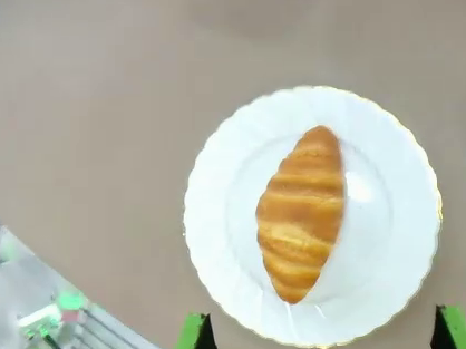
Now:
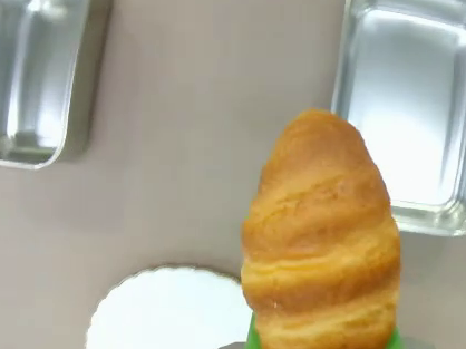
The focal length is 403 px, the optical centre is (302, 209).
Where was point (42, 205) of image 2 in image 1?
[207, 10]
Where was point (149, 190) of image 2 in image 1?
[332, 20]
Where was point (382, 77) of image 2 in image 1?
out of view
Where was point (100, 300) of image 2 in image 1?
[233, 113]
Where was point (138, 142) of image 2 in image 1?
out of view
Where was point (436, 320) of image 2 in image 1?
out of view
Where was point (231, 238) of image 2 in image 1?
[399, 84]
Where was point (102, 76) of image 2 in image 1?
out of view
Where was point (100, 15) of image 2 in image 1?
out of view
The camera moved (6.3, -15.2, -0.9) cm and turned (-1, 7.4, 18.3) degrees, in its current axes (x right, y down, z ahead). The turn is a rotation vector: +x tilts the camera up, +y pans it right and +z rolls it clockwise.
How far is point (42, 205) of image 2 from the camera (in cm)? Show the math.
In image 1: (207, 10)
Lens distortion: too large to triangulate
Estimated depth ~ 34.4 cm
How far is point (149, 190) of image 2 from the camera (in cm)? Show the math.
In image 1: (332, 20)
Lens distortion: too large to triangulate
Estimated depth ~ 33.9 cm
